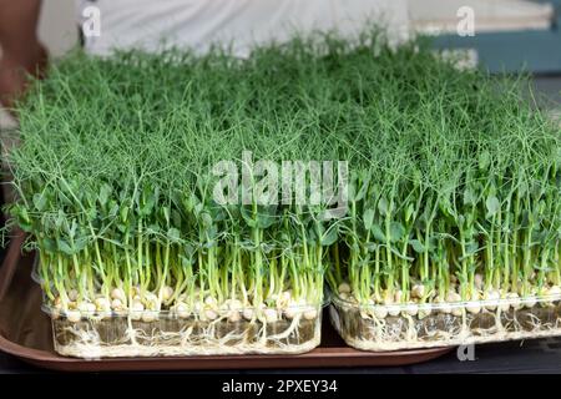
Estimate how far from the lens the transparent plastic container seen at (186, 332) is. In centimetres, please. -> 65.7 cm
